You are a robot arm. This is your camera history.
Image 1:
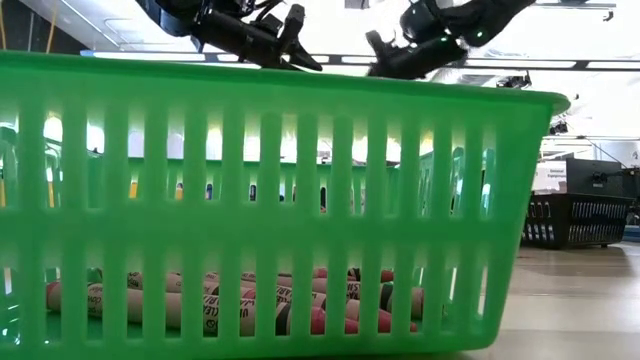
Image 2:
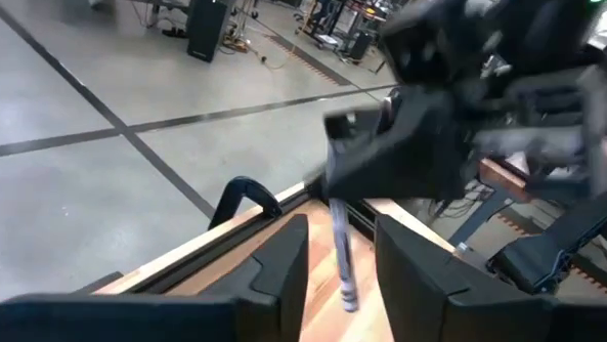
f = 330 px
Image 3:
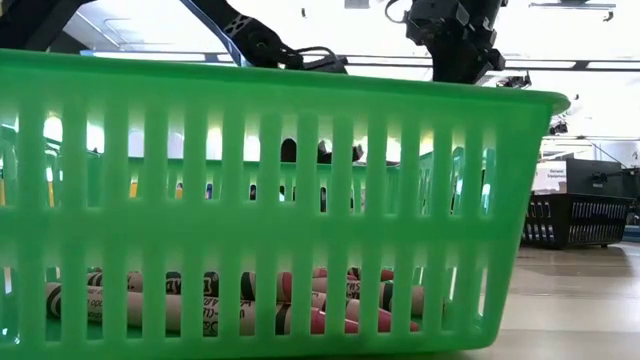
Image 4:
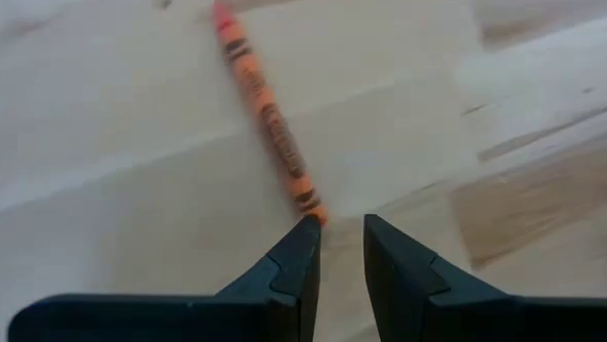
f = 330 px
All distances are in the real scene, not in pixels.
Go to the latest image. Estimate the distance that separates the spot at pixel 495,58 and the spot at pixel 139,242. about 18 cm
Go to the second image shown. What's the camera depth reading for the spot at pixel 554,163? about 15 cm
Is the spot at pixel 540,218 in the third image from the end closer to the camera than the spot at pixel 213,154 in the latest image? no
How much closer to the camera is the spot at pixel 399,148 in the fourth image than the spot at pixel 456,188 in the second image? 3 cm
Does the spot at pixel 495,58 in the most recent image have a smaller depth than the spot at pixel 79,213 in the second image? yes
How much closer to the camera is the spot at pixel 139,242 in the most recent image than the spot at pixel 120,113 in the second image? 198 cm
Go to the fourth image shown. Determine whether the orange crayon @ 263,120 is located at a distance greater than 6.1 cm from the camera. yes
